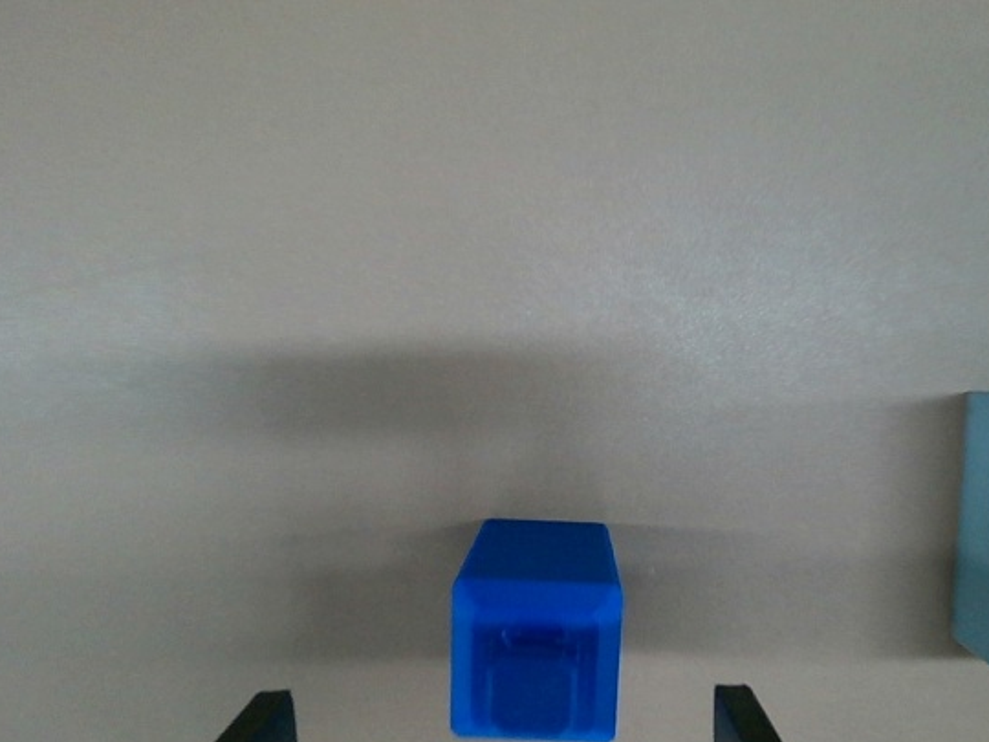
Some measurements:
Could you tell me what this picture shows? A bright blue block sits on a plain greyish surface between two dark gripper tips, with part of a pale blue object visible at the right edge.
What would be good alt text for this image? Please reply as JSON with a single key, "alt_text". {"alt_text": "Wrist-camera view of a blue block on a plain grey-beige surface, with dark gripper tips at the bottom and a pale blue object partly in view on the right."}
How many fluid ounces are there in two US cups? 16 fluid ounces
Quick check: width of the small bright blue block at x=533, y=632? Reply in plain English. That'd be about 43 millimeters.
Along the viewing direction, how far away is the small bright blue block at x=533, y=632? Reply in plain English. The depth is 179 millimeters.
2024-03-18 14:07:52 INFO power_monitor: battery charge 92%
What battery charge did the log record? 92%
